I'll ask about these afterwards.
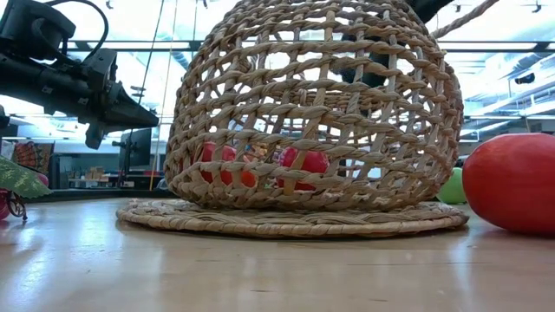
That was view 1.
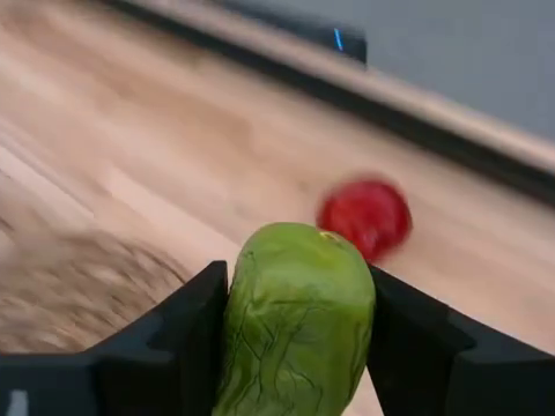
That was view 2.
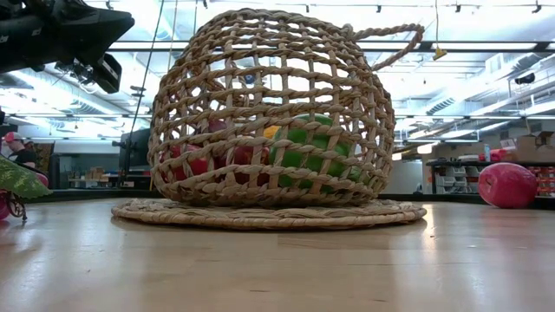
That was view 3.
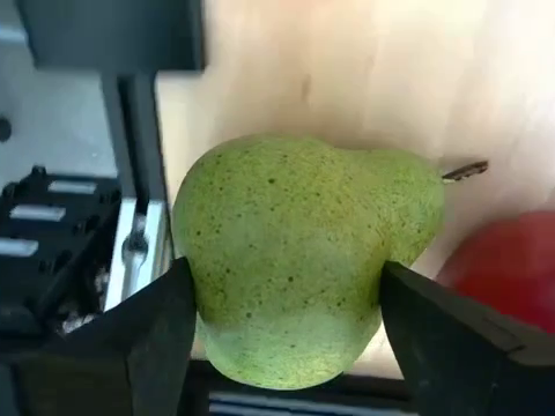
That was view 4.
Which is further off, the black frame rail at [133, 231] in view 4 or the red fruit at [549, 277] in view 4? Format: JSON {"estimate": "black frame rail"}
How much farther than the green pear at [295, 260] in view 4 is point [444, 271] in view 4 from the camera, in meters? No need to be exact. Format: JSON {"estimate_m": 0.06}
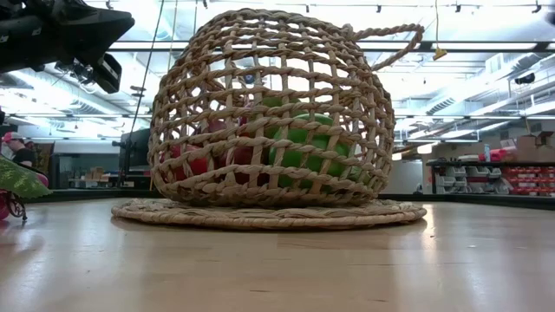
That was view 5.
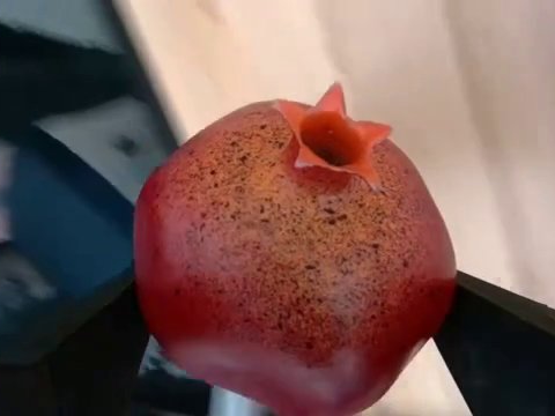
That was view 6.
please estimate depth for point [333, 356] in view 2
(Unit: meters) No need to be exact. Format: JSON {"estimate_m": 0.08}
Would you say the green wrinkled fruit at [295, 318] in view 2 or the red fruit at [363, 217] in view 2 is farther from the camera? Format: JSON {"estimate": "red fruit"}
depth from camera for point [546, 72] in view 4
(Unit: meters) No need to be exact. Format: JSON {"estimate_m": 0.12}
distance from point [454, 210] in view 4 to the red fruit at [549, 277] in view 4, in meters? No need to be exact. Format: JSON {"estimate_m": 0.04}
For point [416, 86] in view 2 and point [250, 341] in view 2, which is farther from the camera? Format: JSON {"estimate": "point [416, 86] in view 2"}
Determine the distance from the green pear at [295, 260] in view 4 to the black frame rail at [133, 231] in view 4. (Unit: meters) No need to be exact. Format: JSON {"estimate_m": 0.09}
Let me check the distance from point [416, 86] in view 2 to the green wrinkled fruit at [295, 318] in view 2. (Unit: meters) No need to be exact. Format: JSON {"estimate_m": 0.28}
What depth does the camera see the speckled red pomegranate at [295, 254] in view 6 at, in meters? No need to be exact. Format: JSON {"estimate_m": 0.07}
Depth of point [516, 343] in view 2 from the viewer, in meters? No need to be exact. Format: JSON {"estimate_m": 0.06}
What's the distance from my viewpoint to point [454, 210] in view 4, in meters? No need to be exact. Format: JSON {"estimate_m": 0.15}
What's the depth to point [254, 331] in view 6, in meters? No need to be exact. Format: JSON {"estimate_m": 0.07}
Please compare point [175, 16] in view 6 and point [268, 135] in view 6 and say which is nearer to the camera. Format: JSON {"estimate": "point [268, 135] in view 6"}
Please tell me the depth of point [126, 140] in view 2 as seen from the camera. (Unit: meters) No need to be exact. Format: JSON {"estimate_m": 0.37}
